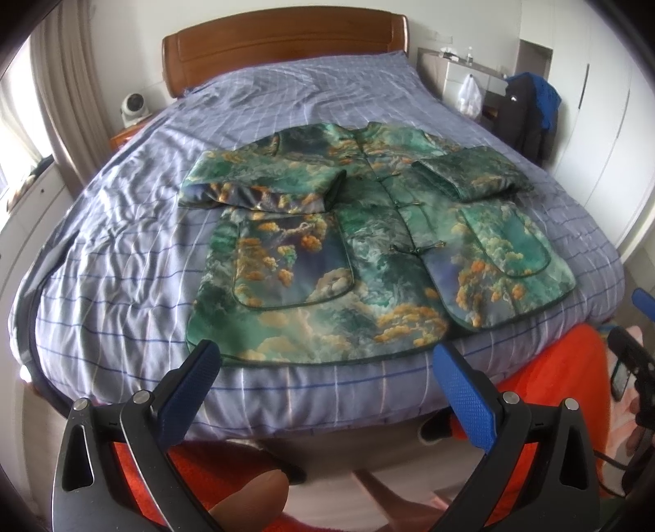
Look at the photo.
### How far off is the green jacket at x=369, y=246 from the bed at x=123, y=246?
Roughly 45.7 cm in a straight line.

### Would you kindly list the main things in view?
Bed, headboard, green patterned jacket, curtain, white cabinets, dark clothes, gripper jaws

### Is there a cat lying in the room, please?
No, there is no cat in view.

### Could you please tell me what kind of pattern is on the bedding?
Checked lines

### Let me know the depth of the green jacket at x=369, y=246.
About 31.2 cm from the camera.

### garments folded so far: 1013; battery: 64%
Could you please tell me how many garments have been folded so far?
So far, 1013 garments have been folded.

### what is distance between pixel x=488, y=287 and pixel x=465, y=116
Around 101.6 cm, point to point.

